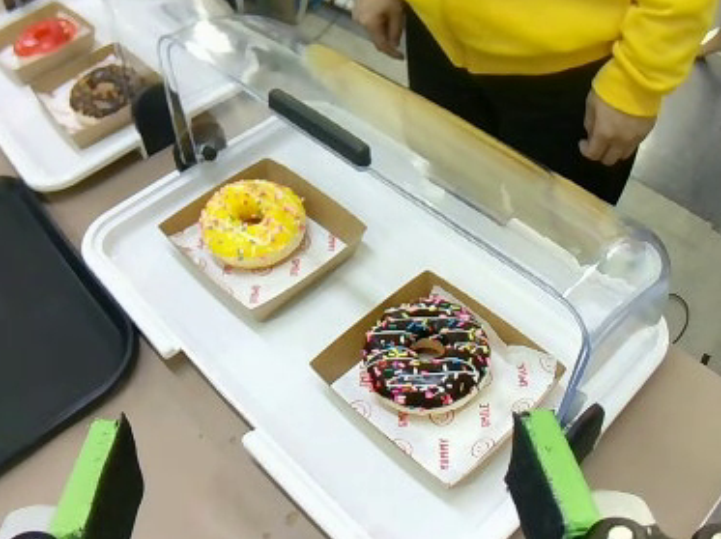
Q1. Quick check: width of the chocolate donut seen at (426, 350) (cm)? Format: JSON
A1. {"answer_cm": 9.0}

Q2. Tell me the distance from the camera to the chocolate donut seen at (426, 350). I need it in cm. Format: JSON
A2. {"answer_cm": 49.3}

